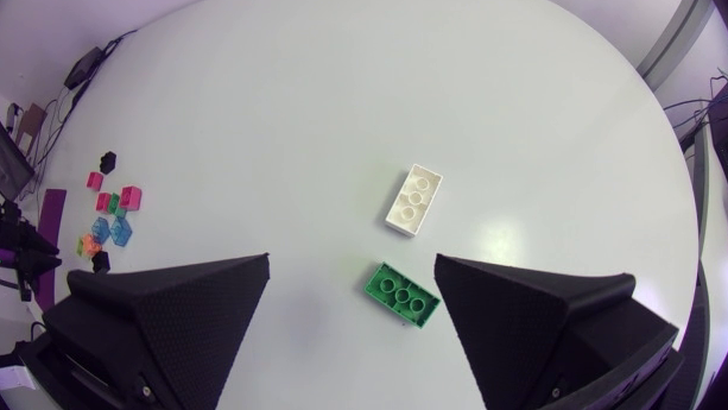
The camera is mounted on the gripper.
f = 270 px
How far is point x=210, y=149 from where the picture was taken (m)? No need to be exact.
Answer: Approx. 0.31 metres.
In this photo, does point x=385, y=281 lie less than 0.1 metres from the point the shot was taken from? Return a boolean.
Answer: False
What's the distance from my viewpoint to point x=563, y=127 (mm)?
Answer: Approx. 282 millimetres.
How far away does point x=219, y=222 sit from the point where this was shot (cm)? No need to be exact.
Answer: Approx. 28 centimetres.
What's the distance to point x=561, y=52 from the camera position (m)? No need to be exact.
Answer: Approx. 0.32 metres.
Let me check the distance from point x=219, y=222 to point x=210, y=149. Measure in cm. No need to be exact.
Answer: Approx. 11 centimetres.
